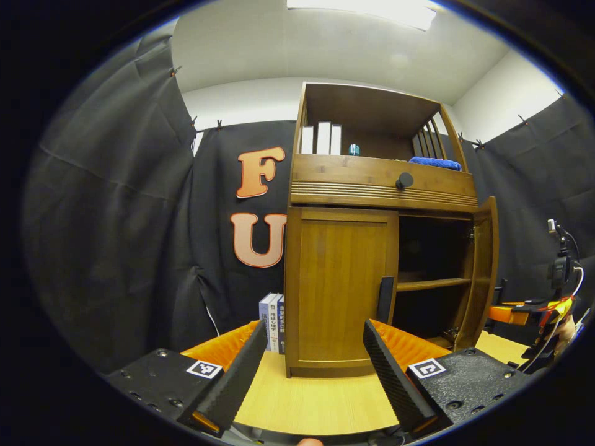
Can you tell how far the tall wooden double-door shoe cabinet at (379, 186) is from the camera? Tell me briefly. 47.8 cm, roughly.
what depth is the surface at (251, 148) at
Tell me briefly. Close to 114.4 cm.
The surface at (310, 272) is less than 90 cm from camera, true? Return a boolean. true
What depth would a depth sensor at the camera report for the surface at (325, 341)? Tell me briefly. Around 45.6 cm.
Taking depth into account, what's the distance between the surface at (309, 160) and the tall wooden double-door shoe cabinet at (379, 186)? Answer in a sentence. They're about 20.1 cm apart.
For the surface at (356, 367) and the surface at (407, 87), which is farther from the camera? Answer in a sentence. The surface at (407, 87) is further away.
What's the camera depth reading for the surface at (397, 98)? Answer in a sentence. The surface at (397, 98) sits about 60.7 cm away.
